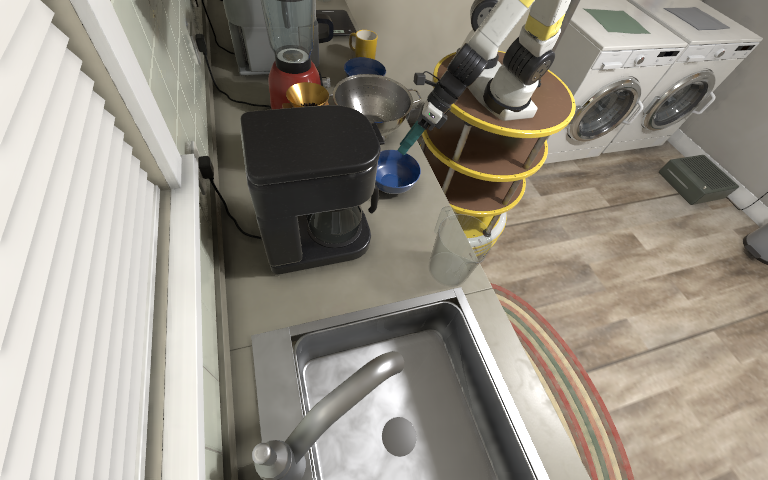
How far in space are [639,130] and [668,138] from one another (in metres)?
0.57

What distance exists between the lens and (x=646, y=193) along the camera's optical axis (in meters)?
2.54

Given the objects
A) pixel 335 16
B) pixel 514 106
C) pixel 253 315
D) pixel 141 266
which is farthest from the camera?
pixel 335 16

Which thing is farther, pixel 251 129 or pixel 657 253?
pixel 657 253

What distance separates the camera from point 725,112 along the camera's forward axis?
254.6 centimetres

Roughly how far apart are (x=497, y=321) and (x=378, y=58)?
1.92 m

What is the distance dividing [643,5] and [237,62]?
2.55 meters

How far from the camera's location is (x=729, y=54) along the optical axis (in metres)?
2.22

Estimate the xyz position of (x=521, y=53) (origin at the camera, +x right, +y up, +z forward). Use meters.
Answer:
(0.434, 0.589, 1.131)

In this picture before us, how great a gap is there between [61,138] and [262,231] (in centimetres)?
36.7

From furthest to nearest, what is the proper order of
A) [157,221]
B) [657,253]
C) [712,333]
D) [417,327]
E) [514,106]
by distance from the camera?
[657,253] > [712,333] > [514,106] > [417,327] > [157,221]

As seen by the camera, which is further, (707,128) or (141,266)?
(707,128)

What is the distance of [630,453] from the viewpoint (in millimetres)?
1542

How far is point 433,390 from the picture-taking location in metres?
0.88

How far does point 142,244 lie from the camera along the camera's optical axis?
474 mm

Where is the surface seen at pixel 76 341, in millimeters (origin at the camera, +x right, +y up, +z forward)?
(-251, -83, 293)

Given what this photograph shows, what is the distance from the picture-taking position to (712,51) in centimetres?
215.0

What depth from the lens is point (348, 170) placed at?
24.44 inches

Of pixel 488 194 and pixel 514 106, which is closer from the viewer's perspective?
pixel 514 106

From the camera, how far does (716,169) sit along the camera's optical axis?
2577 millimetres

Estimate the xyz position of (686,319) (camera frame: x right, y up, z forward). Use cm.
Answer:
(166.0, -43.6, 196.7)

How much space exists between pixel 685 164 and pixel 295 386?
10.178 ft

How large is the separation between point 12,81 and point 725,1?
370.7cm
